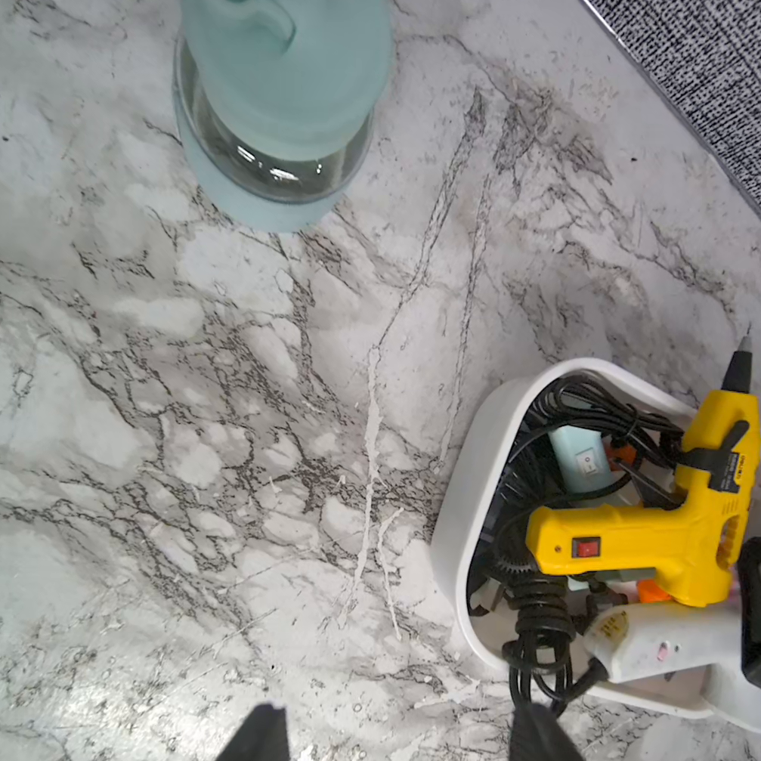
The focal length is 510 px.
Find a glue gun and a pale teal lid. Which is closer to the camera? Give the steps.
Glue gun: at (685, 540), depth ≈ 25.3 cm
Pale teal lid: at (292, 46), depth ≈ 15.7 cm
Compare the depths: 15.7 < 25.3
Closer to the camera: pale teal lid
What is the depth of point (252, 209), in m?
0.22
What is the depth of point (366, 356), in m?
0.29
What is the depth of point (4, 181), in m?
0.22
